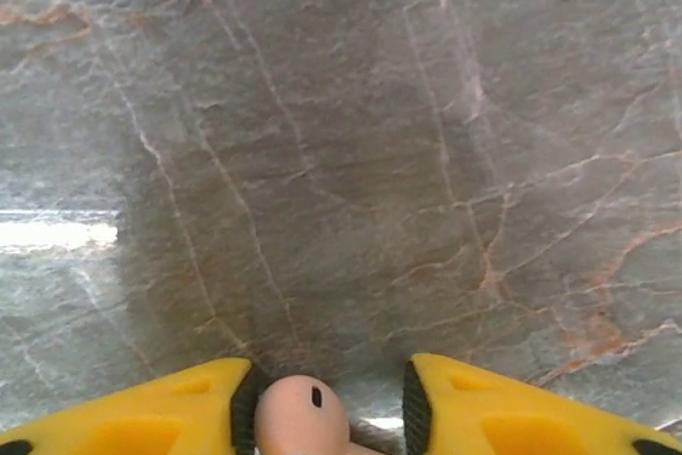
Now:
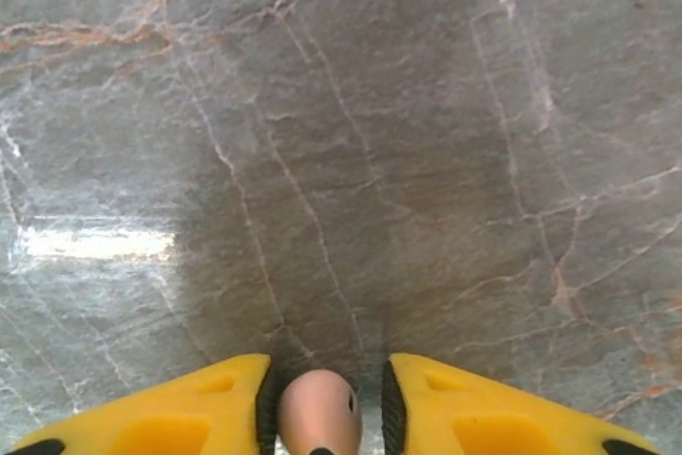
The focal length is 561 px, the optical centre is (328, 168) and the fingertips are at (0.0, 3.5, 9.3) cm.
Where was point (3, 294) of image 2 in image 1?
out of view
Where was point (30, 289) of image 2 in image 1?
out of view
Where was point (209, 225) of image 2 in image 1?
[135, 217]
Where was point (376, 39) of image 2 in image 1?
[309, 25]
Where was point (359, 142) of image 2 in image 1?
[291, 131]
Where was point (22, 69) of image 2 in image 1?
out of view
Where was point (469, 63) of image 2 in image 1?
[402, 52]
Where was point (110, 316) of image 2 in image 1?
[29, 315]
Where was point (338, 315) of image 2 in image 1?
[271, 305]
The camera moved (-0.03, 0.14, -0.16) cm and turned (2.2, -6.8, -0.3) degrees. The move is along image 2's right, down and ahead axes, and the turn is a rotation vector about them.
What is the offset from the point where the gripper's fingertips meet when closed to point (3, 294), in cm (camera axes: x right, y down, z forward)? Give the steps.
In image 1: out of view, so can't triangulate
Estimated depth ≈ 9.0 cm
Right of the camera = (x − centre x) × depth / focal length = (3 − 328) × 9.0 / 561 = -5.2 cm
Down from the camera = (y − centre y) × depth / focal length = (294 − 168) × 9.0 / 561 = 2.0 cm
Offset = (right, down, depth) − fingertips = (-5.2, 2.0, 9.0) − (0.0, 3.5, 9.3) = (-5.2, -1.5, -0.3) cm
Between the fingers? no
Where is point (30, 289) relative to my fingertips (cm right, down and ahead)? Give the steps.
In image 1: out of view, so can't triangulate
Estimated depth ≈ 9.0 cm
Right of the camera = (x − centre x) × depth / focal length = (30 − 328) × 9.0 / 561 = -4.8 cm
Down from the camera = (y − centre y) × depth / focal length = (289 − 168) × 9.0 / 561 = 1.9 cm
Offset = (right, down, depth) − fingertips = (-4.8, 1.9, 9.0) − (0.0, 3.5, 9.3) = (-4.8, -1.6, -0.3) cm
Between the fingers? maybe
